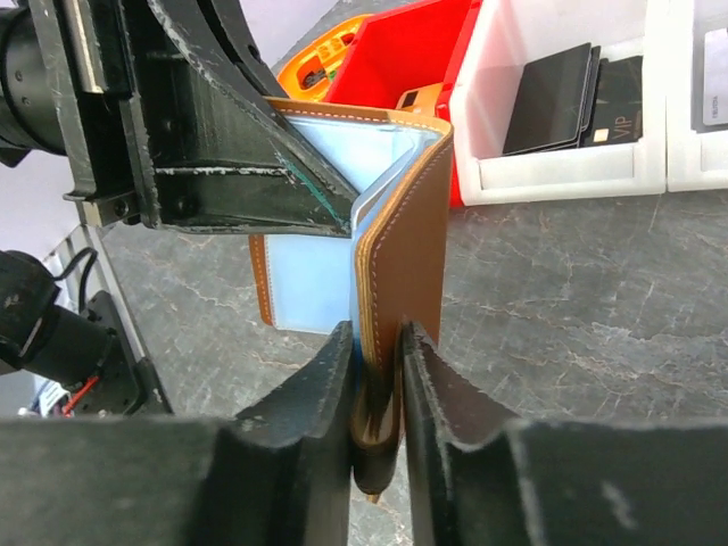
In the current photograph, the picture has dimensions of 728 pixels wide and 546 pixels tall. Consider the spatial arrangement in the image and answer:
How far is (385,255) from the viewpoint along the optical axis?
0.390 feet

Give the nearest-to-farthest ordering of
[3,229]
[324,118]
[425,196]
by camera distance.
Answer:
[425,196] < [324,118] < [3,229]

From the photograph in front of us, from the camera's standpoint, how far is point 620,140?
0.31m

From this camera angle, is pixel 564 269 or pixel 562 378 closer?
pixel 562 378

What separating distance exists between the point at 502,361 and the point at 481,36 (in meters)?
0.22

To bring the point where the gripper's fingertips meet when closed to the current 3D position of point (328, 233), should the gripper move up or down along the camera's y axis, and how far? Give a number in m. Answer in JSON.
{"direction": "up", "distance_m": 0.032}

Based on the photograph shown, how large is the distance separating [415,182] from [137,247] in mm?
538

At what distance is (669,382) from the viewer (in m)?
0.23

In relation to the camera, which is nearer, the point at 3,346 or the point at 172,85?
the point at 172,85

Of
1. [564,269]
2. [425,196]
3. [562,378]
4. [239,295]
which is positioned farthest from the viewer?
[239,295]

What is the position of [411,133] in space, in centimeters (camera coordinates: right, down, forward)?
(1.6, -4.7, 16.6)

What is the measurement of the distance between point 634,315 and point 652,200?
0.08 meters

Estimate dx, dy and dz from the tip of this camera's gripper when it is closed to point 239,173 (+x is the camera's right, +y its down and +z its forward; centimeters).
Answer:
(-5.0, -5.4, 3.2)

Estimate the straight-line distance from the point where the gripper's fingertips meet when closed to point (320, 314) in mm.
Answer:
63

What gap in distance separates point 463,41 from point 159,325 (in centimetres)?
37.0

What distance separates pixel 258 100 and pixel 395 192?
7.4cm

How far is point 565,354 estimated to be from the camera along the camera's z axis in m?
0.27

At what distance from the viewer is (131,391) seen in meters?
0.43

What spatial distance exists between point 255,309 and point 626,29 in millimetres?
361

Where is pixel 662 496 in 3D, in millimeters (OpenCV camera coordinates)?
(19, 14, 30)

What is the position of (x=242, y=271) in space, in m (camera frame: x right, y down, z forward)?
(-0.112, -0.002, 0.461)

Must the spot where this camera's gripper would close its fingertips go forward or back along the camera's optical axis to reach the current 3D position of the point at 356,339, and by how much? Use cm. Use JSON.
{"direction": "back", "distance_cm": 2.8}

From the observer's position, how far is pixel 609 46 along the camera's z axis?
36.4 centimetres

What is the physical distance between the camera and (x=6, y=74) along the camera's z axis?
184 mm

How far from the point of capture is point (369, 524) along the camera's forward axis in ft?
0.89

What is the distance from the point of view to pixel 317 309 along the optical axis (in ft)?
0.68

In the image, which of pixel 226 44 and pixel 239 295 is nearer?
pixel 226 44
